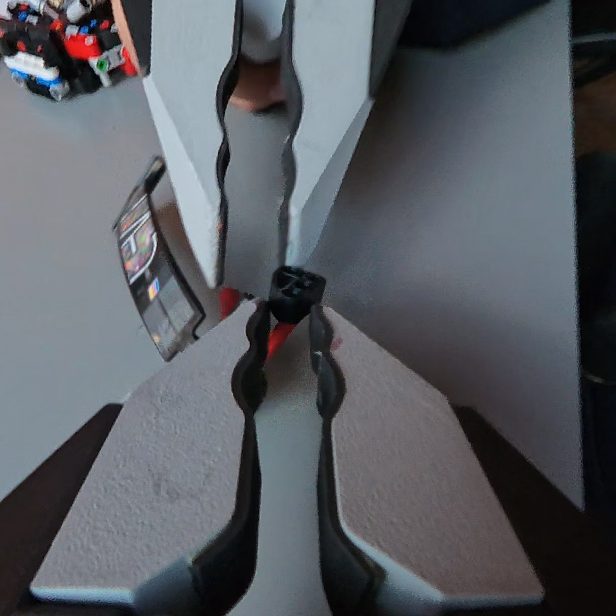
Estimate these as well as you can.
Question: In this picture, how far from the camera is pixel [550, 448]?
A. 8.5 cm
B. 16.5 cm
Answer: B

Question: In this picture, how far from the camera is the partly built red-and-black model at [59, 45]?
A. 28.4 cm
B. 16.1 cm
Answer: A

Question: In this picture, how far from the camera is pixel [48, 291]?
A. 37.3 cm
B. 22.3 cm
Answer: B

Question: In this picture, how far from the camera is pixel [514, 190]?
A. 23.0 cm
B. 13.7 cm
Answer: A

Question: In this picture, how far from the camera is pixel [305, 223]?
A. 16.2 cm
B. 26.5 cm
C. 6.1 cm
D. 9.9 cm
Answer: A

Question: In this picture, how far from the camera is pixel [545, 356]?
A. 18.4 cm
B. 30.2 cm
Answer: A

